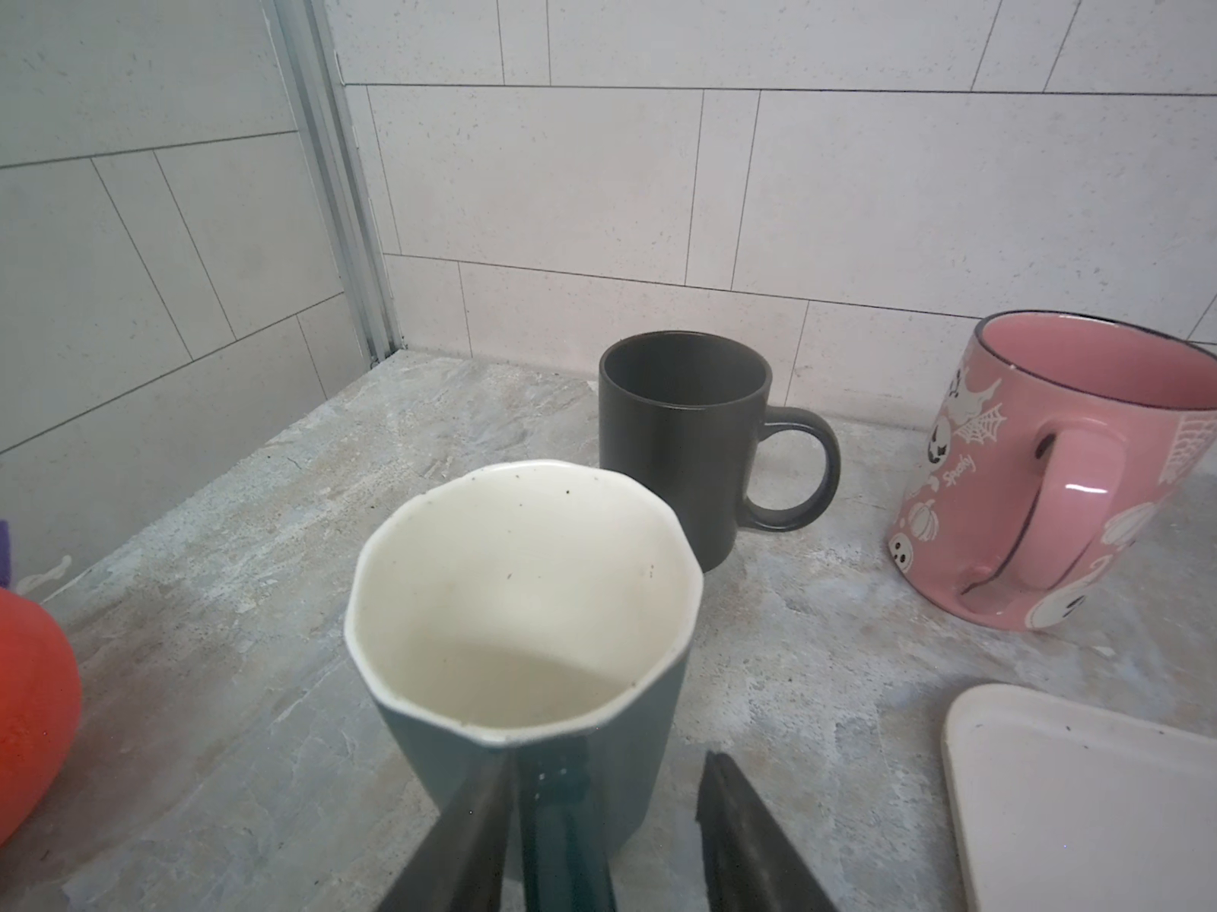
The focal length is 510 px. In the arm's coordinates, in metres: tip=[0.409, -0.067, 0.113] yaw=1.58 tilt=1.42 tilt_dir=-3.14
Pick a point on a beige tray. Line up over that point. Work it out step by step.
Beige tray: at (1106, 809)
Going straight down, the gripper lands at: (606, 767)
Error right in the image ~ 0.177 m
Error up in the image ~ 0.033 m, ignoring height (the point only appears below the landing spot because of the viewpoint)
Image right, in the arm's axes = (cos(yaw), sin(yaw)) = (cos(1.58), sin(1.58)) = (-0.009, 1.000)
Image up, in the arm's axes = (-sin(yaw), cos(yaw)) = (-1.000, -0.009)
Move = error right * image right + error up * image up = 0.177 * (-0.009, 1.000) + 0.033 * (-1.000, -0.009) = (-0.035, 0.177) m
Goal = tip + move = (0.409, -0.067) + (-0.035, 0.177) = (0.374, 0.110) m
Length of the move = sqrt((-0.035)**2 + 0.177**2) = 0.180 m
Lined up to begin with (within 0.02 m)? 0.180 >= 0.02, so no
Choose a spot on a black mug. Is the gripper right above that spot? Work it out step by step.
Black mug: at (690, 416)
Going straight down, the gripper lands at: (606, 767)
Error right in the image ~ 0.035 m
Error up in the image ~ 0.139 m
Image right, in the arm's axes = (cos(yaw), sin(yaw)) = (cos(1.58), sin(1.58)) = (-0.009, 1.000)
Image up, in the arm's axes = (-sin(yaw), cos(yaw)) = (-1.000, -0.009)
Move = error right * image right + error up * image up = 0.035 * (-0.009, 1.000) + 0.139 * (-1.000, -0.009) = (-0.139, 0.034) m
Goal = tip + move = (0.409, -0.067) + (-0.139, 0.034) = (0.270, -0.033) m
Length of the move = sqrt((-0.139)**2 + 0.034**2) = 0.143 m
Lined up (within 0.02 m)? 0.143 >= 0.02, so no
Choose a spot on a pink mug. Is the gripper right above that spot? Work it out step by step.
Pink mug: at (1085, 410)
Going straight down, the gripper lands at: (606, 767)
Error right in the image ~ 0.168 m
Error up in the image ~ 0.109 m
Image right, in the arm's axes = (cos(yaw), sin(yaw)) = (cos(1.58), sin(1.58)) = (-0.009, 1.000)
Image up, in the arm's axes = (-sin(yaw), cos(yaw)) = (-1.000, -0.009)
Move = error right * image right + error up * image up = 0.168 * (-0.009, 1.000) + 0.109 * (-1.000, -0.009) = (-0.111, 0.167) m
Goal = tip + move = (0.409, -0.067) + (-0.111, 0.167) = (0.298, 0.100) m
Length of the move = sqrt((-0.111)**2 + 0.167**2) = 0.201 m
Lined up (within 0.02 m)? 0.201 >= 0.02, so no
